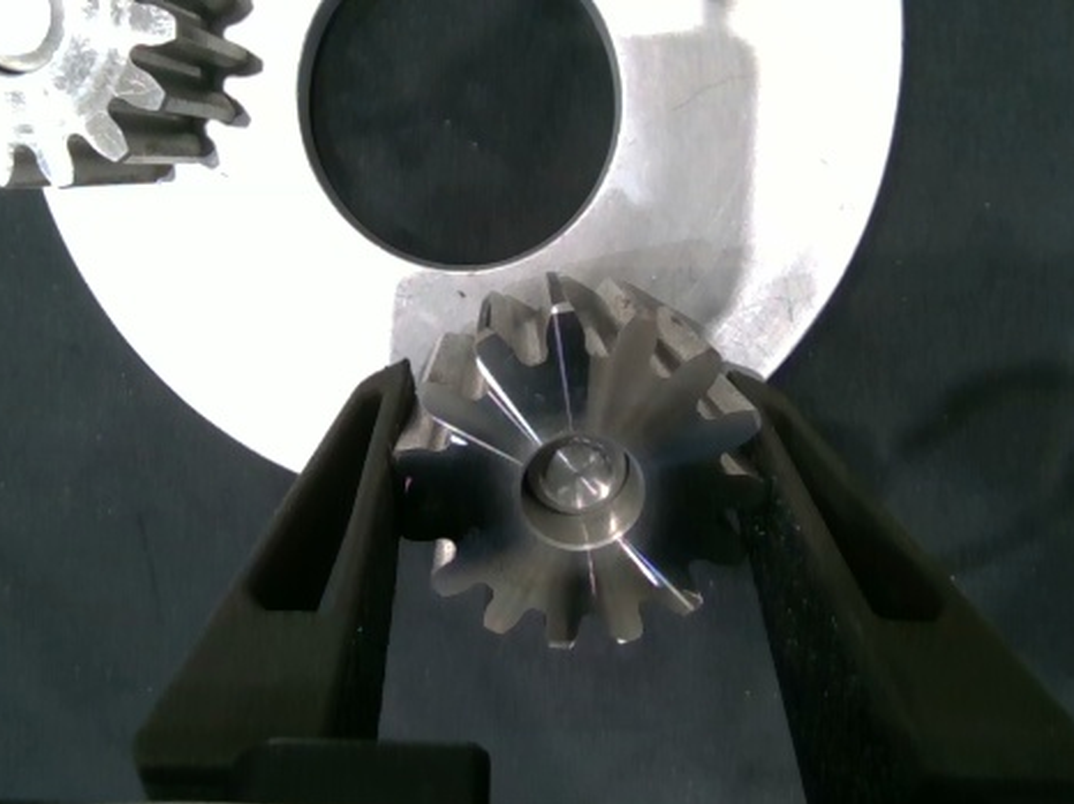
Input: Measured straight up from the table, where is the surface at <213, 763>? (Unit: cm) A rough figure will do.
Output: 8 cm.
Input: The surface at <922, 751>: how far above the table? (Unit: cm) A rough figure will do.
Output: 8 cm.
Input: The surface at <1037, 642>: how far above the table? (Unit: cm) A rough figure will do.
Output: 0 cm.
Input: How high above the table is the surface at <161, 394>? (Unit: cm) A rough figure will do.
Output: 0 cm.
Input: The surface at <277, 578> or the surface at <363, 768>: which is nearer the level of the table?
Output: The surface at <277, 578>.
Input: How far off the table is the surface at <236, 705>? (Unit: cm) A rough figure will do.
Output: 8 cm.
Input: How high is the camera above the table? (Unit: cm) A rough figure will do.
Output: 14 cm.
